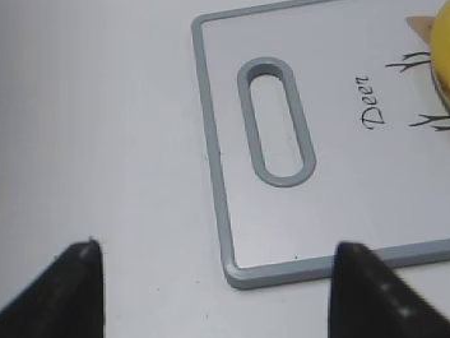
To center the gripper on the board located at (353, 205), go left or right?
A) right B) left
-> A
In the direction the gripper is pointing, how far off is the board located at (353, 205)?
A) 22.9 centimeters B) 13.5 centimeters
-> A
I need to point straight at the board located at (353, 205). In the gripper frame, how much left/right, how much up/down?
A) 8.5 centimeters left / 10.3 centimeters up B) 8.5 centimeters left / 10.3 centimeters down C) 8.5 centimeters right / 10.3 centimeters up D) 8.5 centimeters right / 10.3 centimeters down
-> D
